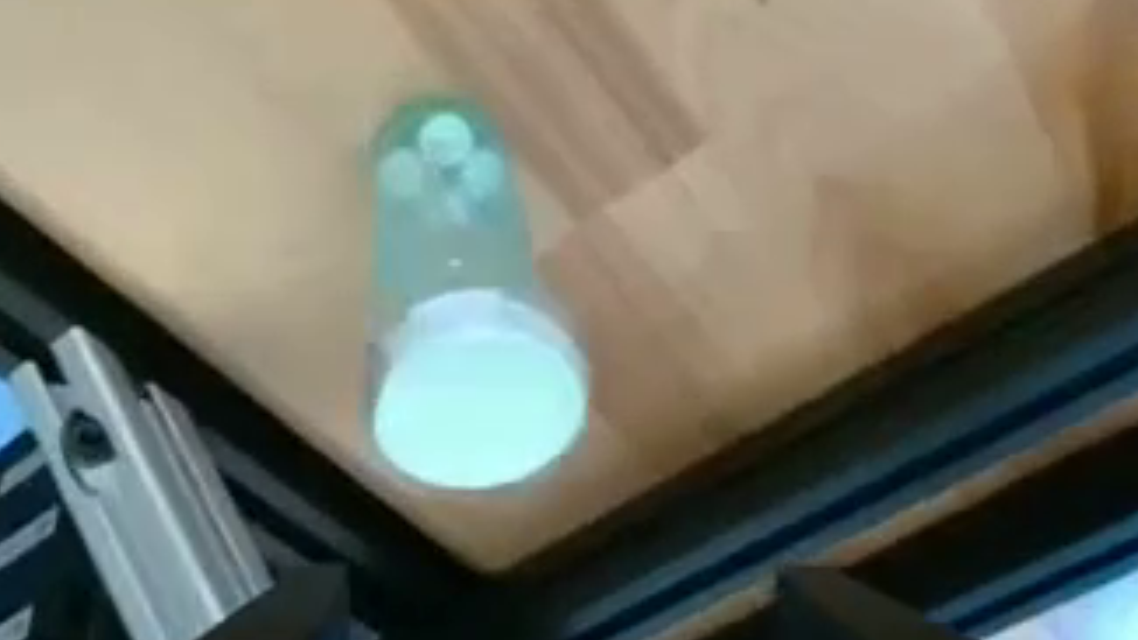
the pale green bottle at (x=460, y=309) how wide
2.3 cm
I'd like the distance from the camera to the pale green bottle at (x=460, y=309).
12.7 cm
